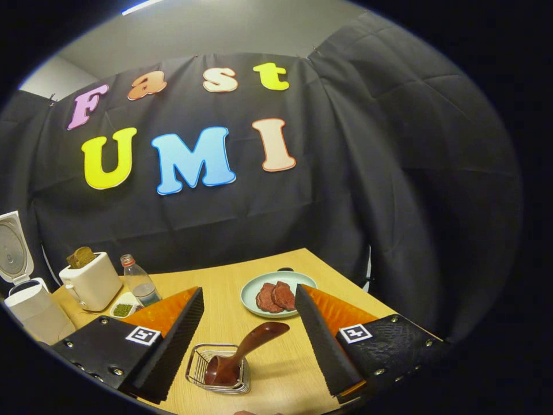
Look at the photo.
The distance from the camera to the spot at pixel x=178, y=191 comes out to 72.4 cm.
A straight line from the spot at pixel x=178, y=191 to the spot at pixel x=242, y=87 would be 69.6 cm long.
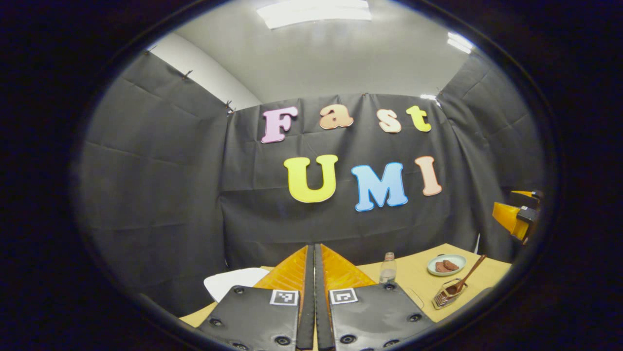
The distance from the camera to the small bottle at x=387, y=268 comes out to 40.6 cm.
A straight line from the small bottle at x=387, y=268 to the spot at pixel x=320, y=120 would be 115.9 cm long.
